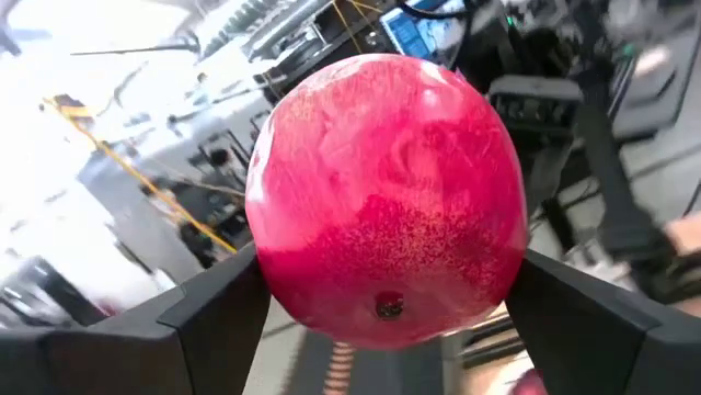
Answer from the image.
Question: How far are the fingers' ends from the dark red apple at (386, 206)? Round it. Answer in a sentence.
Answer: The dark red apple at (386, 206) lies roughly 4 centimetres from the fingertips.

